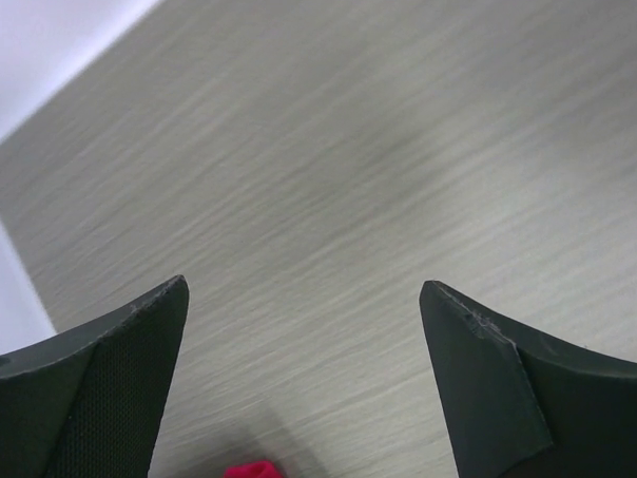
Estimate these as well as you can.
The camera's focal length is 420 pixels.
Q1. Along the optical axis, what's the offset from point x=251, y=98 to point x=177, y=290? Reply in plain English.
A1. Close to -11.3 inches.

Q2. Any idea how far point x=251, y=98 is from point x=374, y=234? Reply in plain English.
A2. Around 7.4 inches.

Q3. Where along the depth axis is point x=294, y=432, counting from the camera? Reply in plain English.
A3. Somewhere near 17.6 inches.

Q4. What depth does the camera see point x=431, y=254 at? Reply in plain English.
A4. Roughly 15.3 inches.

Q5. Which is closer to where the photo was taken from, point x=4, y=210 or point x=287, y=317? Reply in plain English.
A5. Point x=287, y=317, it seems.

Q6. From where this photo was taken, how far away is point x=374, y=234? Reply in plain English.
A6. That's 15.8 inches.

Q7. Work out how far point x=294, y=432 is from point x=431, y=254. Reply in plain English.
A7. roughly 9.5 inches

